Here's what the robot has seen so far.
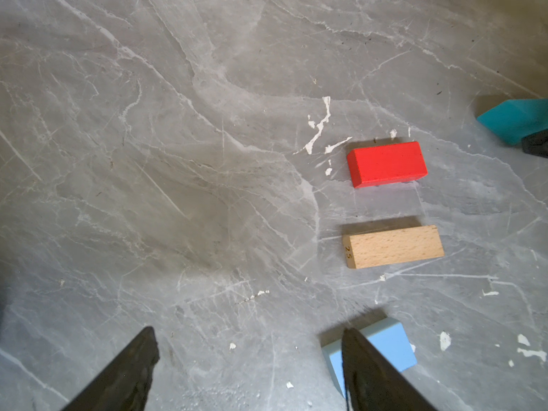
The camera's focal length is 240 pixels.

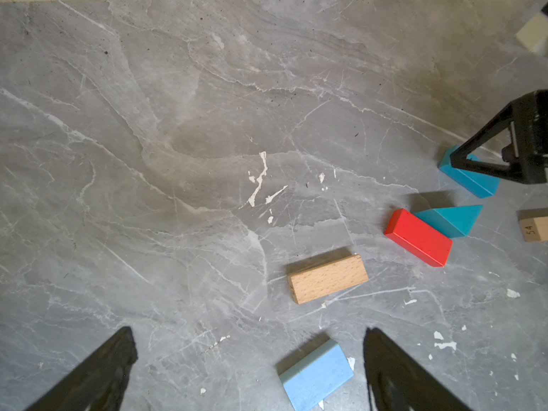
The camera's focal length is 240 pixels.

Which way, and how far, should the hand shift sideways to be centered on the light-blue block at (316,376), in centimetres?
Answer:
Laterally, the light-blue block at (316,376) lies away from the gripper tips by 6.2 centimeters right.
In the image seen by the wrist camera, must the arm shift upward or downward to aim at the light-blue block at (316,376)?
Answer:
In the camera picture, the jaws need to travel toward the light-blue block at (316,376) by going down.
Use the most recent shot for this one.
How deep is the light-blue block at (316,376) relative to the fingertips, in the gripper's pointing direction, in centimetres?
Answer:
The axial distance from the jaws to the light-blue block at (316,376) is 5.9 centimeters.
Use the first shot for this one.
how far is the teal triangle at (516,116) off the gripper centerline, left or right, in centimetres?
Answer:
The side offset from the fingertips to the teal triangle at (516,116) works out to 24.1 centimeters right.
